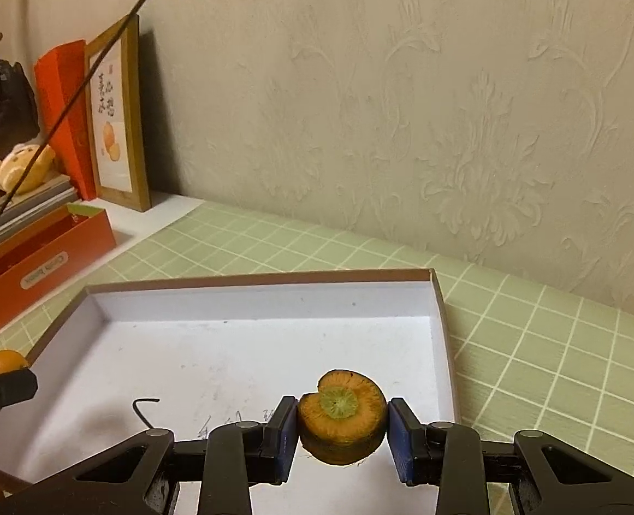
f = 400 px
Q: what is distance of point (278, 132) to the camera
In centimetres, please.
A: Around 50.7 cm
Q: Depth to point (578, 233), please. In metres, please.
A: Around 0.315 m
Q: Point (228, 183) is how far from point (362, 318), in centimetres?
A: Around 37.8 cm
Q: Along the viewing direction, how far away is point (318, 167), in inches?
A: Around 19.3 in
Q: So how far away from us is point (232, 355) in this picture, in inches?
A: Around 12.2 in
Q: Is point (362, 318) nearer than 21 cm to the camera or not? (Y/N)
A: N
